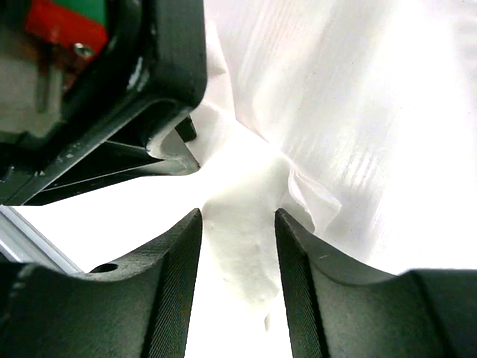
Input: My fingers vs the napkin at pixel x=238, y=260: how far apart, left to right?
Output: It's 1mm to the right.
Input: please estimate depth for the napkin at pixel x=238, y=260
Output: It's about 162mm away.
